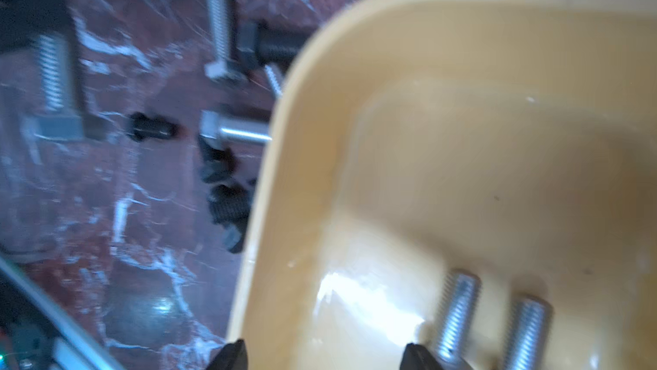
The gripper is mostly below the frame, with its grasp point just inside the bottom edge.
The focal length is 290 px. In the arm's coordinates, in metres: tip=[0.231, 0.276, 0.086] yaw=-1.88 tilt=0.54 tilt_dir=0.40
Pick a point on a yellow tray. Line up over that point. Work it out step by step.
Yellow tray: pixel (509, 129)
Going straight down, the gripper lands at: (370, 278)
Gap right in the image ~ 0.064 m
Gap up in the image ~ 0.075 m
Image right, in the arm's axes = (cos(yaw), sin(yaw)) = (cos(-1.88), sin(-1.88)) = (-0.304, -0.953)
Image up, in the arm's axes = (-sin(yaw), cos(yaw)) = (0.953, -0.304)
Move = gap right * image right + gap up * image up = 0.064 * (-0.304, -0.953) + 0.075 * (0.953, -0.304) = (0.052, -0.084) m
New position = tip + move = (0.231, 0.276) + (0.052, -0.084) = (0.283, 0.192) m
Distance to move = sqrt(0.052**2 + (-0.084)**2) = 0.099 m
Lined up before moving (within 0.02 m)? 0.099 >= 0.02, so no
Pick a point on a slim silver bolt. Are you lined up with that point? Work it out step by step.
Slim silver bolt: pixel (222, 70)
Going straight down, the gripper lands at: (370, 278)
Gap right in the image ~ -0.084 m
Gap up in the image ~ 0.111 m
Image right, in the arm's axes = (cos(yaw), sin(yaw)) = (cos(-1.88), sin(-1.88)) = (-0.304, -0.953)
Image up, in the arm's axes = (-sin(yaw), cos(yaw)) = (0.953, -0.304)
Move = gap right * image right + gap up * image up = -0.084 * (-0.304, -0.953) + 0.111 * (0.953, -0.304) = (0.131, 0.046) m
New position = tip + move = (0.231, 0.276) + (0.131, 0.046) = (0.362, 0.322) m
Distance to move = sqrt(0.131**2 + 0.046**2) = 0.139 m
Lined up (within 0.02 m)? 0.139 >= 0.02, so no
